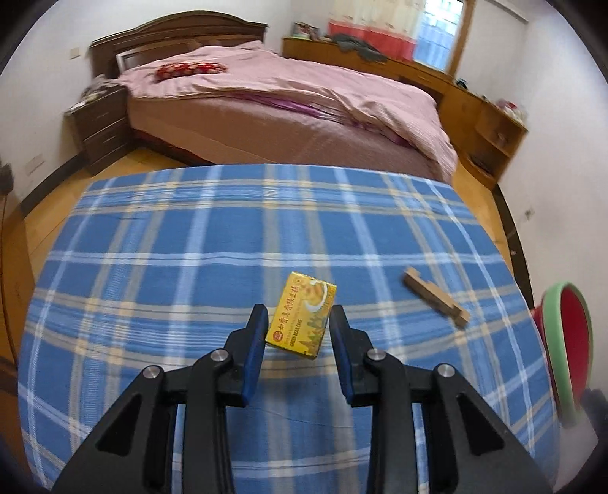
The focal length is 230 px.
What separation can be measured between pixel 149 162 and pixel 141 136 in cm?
25.0

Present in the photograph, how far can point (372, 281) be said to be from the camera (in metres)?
0.182

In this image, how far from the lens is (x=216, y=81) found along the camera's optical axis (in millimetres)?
824

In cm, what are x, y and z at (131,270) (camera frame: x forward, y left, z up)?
(15.6, 13.9, -1.6)

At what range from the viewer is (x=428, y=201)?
27.4cm

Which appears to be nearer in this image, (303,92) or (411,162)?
(411,162)

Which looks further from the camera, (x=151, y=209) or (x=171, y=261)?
(x=151, y=209)

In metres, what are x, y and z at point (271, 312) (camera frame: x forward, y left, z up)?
(0.154, 0.020, -0.042)

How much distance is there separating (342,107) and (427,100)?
1.107m

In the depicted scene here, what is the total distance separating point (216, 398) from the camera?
57 millimetres

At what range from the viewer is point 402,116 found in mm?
591

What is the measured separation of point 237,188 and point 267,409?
0.206 m

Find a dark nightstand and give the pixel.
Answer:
[101, 129]

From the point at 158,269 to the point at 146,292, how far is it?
23 mm

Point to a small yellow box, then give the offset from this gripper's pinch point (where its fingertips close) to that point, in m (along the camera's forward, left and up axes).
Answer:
(303, 315), offset (-0.017, -0.001, 0.003)

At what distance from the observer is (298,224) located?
0.211 m

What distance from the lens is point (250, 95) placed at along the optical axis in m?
0.759

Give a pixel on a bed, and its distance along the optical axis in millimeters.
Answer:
[304,102], 713 millimeters

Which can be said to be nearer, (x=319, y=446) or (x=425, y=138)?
(x=319, y=446)

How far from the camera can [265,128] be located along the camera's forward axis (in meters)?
0.767

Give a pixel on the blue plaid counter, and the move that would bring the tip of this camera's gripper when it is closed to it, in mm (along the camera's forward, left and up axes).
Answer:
(189, 247), offset (48, 92, 38)
